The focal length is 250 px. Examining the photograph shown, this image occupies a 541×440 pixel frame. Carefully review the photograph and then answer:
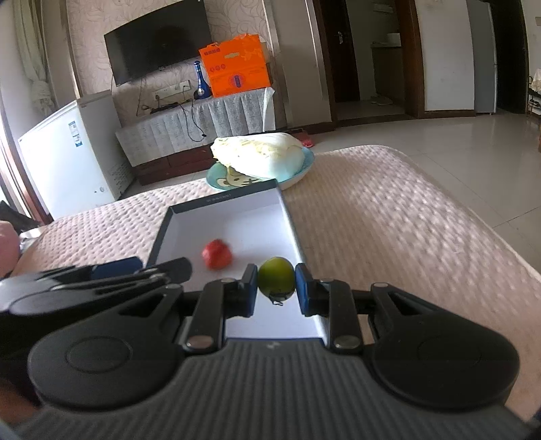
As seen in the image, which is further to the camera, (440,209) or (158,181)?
(158,181)

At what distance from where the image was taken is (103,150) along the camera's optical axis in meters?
1.57

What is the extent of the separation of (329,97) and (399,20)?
123.7 cm

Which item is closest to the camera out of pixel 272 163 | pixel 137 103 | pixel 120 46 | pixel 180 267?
pixel 180 267

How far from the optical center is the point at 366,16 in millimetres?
2461

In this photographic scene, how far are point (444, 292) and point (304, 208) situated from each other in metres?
0.23

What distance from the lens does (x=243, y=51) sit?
1393mm

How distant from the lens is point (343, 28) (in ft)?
8.48

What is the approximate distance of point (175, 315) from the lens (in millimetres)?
73

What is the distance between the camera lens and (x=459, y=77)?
6.115ft

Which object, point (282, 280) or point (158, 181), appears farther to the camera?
point (158, 181)

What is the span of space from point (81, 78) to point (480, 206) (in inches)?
128.68

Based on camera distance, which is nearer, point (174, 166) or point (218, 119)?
point (218, 119)

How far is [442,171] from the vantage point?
4.425 ft

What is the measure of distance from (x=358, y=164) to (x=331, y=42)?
10.118 feet

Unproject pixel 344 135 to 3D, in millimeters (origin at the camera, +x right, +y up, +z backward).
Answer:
(600, 629, -2064)

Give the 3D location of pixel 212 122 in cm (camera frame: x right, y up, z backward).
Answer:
(-43.9, 60.1, -165.7)

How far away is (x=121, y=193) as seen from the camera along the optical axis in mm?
1763

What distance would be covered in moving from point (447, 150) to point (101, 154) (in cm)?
264.0

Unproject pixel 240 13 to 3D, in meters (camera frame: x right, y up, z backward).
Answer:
(-0.283, 1.582, -1.580)

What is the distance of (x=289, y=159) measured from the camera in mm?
412

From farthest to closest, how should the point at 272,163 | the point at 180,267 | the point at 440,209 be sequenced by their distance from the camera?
1. the point at 272,163
2. the point at 440,209
3. the point at 180,267

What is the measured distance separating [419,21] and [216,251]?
2645mm
